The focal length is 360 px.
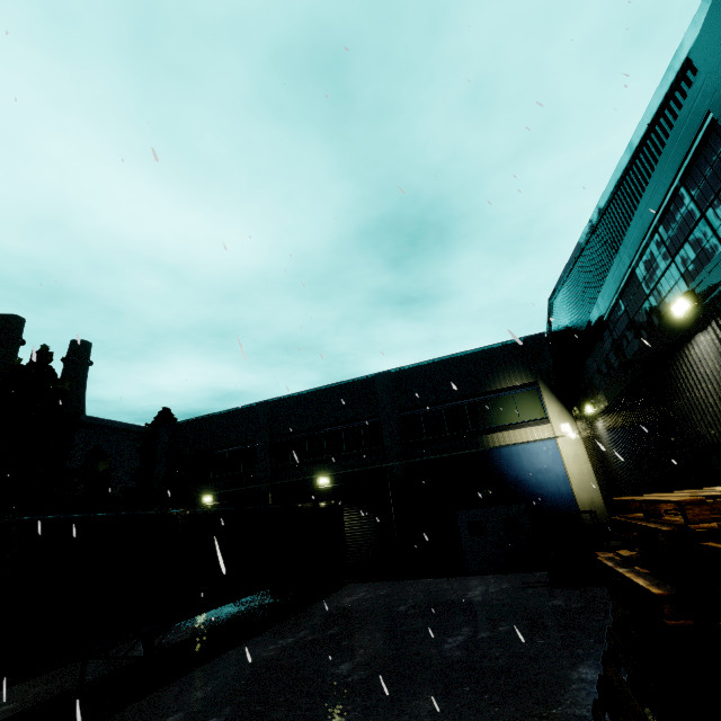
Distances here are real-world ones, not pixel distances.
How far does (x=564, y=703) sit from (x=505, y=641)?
283 cm

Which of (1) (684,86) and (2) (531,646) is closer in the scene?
(1) (684,86)

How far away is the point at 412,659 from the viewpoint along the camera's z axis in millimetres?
7738

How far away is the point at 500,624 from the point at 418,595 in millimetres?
4754

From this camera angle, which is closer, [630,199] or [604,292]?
[630,199]

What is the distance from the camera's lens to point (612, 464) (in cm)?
1316

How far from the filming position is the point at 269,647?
9641mm

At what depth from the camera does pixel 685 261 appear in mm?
6340

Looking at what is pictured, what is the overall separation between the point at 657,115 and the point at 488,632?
11068 mm

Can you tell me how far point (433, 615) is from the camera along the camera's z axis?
10.6m

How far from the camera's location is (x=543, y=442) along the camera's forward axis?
645 inches

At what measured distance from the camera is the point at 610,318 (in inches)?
405

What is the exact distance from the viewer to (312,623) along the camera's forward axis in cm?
1135

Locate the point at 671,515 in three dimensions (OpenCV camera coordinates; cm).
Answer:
(341, 169, 394)

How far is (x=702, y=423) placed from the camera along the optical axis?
6.82m

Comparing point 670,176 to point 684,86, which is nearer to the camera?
point 684,86

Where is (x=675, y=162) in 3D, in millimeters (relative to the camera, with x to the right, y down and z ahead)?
(4992, -3134, 5715)

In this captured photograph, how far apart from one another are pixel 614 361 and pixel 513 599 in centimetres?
799

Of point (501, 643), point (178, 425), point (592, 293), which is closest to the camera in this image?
point (501, 643)

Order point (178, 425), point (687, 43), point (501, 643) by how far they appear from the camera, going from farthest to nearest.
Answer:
point (178, 425) > point (501, 643) > point (687, 43)

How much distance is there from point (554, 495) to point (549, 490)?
0.26m

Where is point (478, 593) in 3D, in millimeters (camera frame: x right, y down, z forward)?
(4105, 8112, 12570)

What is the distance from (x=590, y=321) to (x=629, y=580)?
977cm
